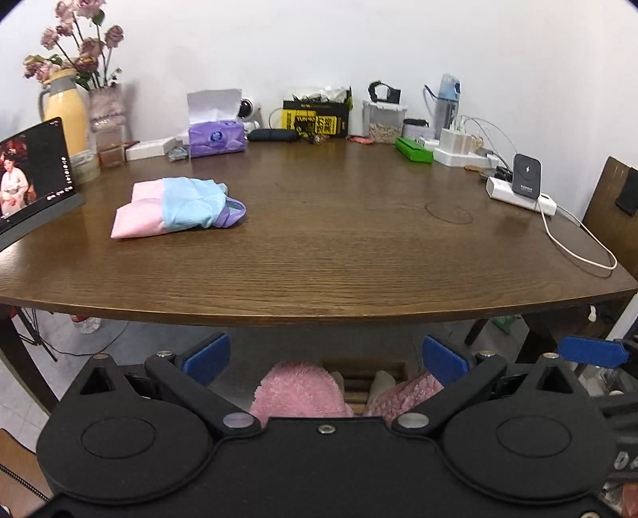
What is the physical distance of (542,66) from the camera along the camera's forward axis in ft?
2.313

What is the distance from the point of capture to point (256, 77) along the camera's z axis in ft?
2.527

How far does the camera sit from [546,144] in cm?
88.6

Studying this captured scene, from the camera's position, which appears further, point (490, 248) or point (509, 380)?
point (490, 248)

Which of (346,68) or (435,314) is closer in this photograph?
(435,314)

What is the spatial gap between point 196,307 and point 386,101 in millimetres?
778

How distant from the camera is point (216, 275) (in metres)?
0.266

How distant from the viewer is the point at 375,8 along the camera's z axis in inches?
25.55

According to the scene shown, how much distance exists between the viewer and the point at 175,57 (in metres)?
0.694

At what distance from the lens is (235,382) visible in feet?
3.066

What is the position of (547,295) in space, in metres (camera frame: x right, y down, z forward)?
(0.244, 0.036, 0.264)

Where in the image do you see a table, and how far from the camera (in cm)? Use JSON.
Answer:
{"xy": [339, 259], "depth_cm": 29.9}

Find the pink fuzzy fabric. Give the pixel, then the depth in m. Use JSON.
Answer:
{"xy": [297, 393], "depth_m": 0.340}

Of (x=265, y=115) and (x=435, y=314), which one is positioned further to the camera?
(x=265, y=115)

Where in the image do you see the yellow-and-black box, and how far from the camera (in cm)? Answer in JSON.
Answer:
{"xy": [315, 116], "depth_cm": 78.0}

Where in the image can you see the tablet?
(32, 175)

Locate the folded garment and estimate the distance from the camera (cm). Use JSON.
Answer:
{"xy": [178, 207], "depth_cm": 32.3}

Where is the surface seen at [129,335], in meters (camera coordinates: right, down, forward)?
(-0.831, 0.304, 1.036)

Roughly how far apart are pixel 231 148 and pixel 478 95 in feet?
2.675

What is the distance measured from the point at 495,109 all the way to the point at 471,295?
0.925 meters

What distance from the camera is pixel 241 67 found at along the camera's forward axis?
29.40 inches

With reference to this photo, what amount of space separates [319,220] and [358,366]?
26.85 inches

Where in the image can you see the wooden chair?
[611, 197]
